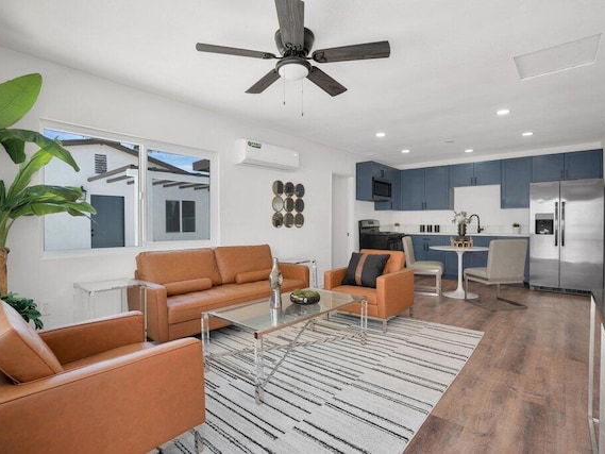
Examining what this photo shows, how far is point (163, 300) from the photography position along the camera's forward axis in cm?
285

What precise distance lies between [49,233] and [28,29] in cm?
166

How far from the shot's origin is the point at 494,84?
10.6 ft

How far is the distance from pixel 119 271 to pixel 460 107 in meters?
4.27

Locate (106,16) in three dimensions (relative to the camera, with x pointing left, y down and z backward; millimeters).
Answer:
(1323, -1424, -2205)

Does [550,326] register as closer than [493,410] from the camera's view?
No

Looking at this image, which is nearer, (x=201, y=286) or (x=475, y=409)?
(x=475, y=409)

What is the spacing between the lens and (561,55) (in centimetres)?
272

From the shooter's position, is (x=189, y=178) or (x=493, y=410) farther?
(x=189, y=178)

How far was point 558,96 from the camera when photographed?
3546mm

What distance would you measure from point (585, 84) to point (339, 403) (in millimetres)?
3819

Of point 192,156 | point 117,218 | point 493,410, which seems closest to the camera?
point 493,410

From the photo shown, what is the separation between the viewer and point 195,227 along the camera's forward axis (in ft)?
13.5

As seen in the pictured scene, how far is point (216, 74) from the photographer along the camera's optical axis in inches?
121

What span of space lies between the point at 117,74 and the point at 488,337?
4447mm

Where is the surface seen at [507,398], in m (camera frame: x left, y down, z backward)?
(-1.36, 1.13, -2.15)

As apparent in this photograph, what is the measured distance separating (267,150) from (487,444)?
388 cm

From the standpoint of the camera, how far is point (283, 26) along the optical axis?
1841 millimetres

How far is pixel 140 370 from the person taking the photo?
4.49 ft

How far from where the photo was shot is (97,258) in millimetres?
3193

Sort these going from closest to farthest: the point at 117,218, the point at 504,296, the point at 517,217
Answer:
1. the point at 117,218
2. the point at 504,296
3. the point at 517,217

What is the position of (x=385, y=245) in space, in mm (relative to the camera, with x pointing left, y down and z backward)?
(-1659, 362, -6513)

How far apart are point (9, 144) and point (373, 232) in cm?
580
